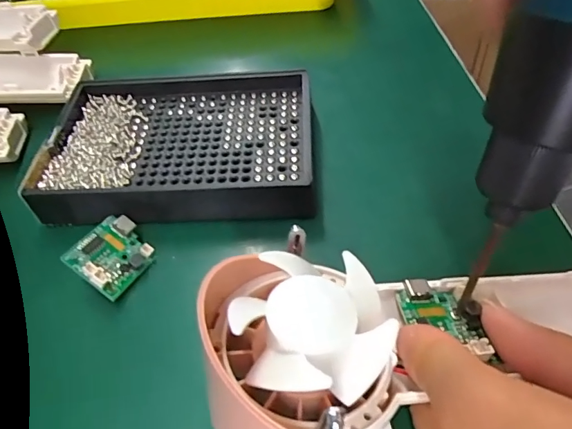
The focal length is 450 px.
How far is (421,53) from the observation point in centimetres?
29.4

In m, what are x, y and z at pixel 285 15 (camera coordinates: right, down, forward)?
(-0.001, -0.151, 0.340)

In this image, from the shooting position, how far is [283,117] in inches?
9.65

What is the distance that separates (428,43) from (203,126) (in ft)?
0.545

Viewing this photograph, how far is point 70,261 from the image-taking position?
0.625ft

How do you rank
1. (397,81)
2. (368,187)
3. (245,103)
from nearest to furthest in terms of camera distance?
(368,187) → (245,103) → (397,81)

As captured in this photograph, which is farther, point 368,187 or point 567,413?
point 368,187

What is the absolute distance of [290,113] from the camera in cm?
24.7

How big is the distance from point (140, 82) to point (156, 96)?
12mm

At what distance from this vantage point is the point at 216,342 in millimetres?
138

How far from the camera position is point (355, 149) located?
24.6 centimetres

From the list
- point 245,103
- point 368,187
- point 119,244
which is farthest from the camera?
point 245,103

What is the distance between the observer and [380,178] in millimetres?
230

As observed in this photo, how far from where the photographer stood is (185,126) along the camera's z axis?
24.5 cm

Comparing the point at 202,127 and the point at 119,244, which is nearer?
the point at 119,244

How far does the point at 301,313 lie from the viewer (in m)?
0.129

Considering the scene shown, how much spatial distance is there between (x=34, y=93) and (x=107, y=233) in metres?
0.119

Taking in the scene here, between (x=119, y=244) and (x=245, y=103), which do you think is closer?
(x=119, y=244)

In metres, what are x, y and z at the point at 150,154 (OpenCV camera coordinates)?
(-0.071, -0.031, 0.233)

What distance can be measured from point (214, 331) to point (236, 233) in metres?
0.084

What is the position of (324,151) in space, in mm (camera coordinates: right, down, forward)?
(21, -34, 241)

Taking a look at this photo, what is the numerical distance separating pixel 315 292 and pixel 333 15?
0.272m

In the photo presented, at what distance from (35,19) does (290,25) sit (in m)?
0.173
